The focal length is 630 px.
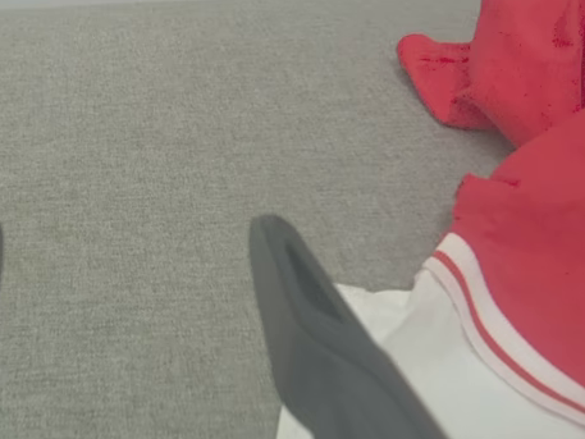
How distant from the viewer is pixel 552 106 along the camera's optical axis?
293mm

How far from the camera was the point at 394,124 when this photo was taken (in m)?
0.314

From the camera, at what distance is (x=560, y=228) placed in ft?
0.828

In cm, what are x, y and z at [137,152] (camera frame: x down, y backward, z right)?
(-3.0, -27.2, -6.8)

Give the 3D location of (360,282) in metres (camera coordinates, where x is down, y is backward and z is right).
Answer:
(0.023, -0.240, 0.023)

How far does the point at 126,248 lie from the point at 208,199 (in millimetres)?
43

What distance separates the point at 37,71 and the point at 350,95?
16.5cm

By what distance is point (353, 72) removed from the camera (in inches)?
13.78

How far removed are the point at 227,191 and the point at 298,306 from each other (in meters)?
0.180

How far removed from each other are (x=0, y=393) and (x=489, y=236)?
18.1 cm

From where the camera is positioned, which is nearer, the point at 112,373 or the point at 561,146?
the point at 112,373

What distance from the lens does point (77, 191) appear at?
0.249 meters

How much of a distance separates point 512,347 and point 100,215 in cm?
15.2

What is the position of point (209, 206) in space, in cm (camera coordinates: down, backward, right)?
(-0.5, -25.4, -3.4)

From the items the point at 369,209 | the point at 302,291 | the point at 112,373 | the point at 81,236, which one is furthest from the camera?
the point at 369,209

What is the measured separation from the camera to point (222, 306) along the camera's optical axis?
22.1 centimetres

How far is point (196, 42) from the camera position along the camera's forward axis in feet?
1.191

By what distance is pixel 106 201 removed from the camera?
0.248 meters

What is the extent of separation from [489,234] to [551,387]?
2.31 inches

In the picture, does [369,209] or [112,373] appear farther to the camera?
[369,209]

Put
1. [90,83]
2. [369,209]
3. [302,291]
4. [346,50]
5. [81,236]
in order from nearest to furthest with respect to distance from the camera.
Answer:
[302,291] → [81,236] → [369,209] → [90,83] → [346,50]

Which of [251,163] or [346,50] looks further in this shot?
[346,50]

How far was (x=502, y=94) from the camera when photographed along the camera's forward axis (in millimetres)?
298
